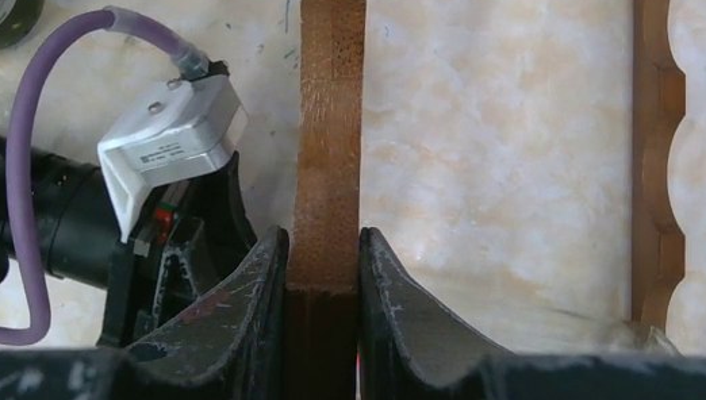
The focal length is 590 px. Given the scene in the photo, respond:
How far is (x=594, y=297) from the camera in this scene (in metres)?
0.392

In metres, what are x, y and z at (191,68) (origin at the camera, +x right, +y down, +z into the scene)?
(-0.069, -0.056, 0.243)

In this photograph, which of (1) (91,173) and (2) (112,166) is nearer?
(2) (112,166)

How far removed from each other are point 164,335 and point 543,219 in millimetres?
341

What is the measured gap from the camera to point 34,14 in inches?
14.03

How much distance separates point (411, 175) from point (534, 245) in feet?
0.306

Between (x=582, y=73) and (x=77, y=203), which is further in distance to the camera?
(x=582, y=73)

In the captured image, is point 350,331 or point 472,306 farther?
point 472,306

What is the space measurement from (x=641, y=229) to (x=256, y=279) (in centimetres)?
34.2

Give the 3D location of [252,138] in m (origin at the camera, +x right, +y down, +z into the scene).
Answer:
(-0.065, -0.040, 0.375)

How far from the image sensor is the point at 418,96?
38.2 cm

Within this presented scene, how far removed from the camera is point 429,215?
1.256ft

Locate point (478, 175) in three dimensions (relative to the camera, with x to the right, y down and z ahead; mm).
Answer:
(82, -17, 385)

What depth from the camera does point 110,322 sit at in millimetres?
278

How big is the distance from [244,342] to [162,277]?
0.626 feet

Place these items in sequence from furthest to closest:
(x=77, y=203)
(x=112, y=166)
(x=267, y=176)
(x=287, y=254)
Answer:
(x=267, y=176)
(x=77, y=203)
(x=112, y=166)
(x=287, y=254)

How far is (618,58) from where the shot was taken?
0.390 m

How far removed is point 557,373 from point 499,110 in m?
0.367

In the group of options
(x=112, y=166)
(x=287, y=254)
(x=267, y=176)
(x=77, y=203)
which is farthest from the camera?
(x=267, y=176)

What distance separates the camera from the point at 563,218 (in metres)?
0.389

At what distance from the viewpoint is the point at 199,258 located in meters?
0.262

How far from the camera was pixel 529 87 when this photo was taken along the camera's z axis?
387 millimetres

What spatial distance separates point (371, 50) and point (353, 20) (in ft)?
0.843
